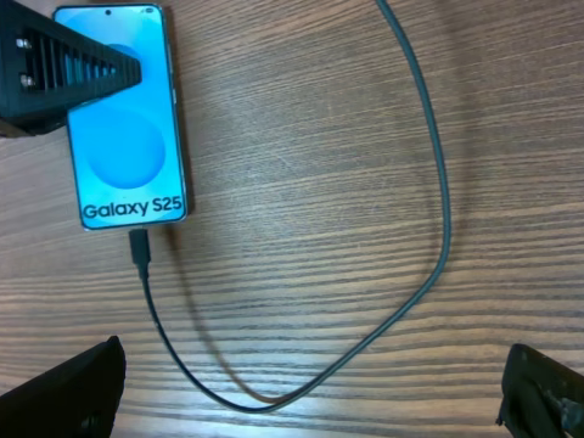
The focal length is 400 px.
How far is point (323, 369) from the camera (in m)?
0.250
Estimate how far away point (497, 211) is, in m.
0.205
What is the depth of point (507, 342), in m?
0.210
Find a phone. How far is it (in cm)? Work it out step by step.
Location: (124, 132)
Edges: (68, 120), (176, 106)
Size in pixels = √((176 - 68)² + (120 - 106)²) = 109 px
Physical size ≈ 7.0 cm
Distance from the camera = focal length × physical size / size in pixels = 400 × 7.0 / 109 = 25.7 cm
